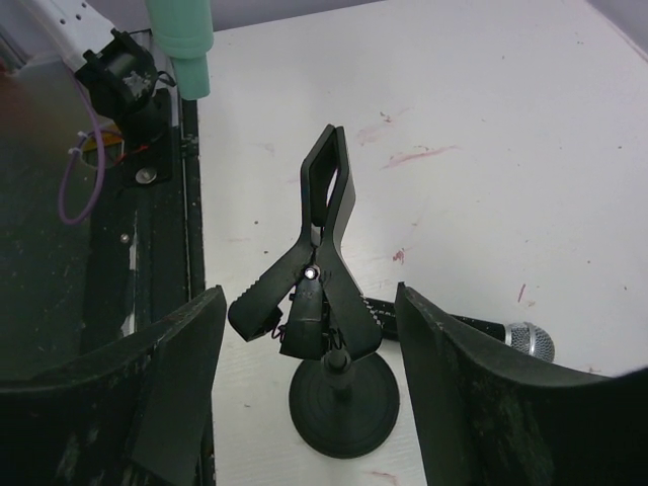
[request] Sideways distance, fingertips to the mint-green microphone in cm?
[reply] Left: 6.7cm.
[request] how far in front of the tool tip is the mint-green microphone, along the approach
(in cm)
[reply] 13.3cm.
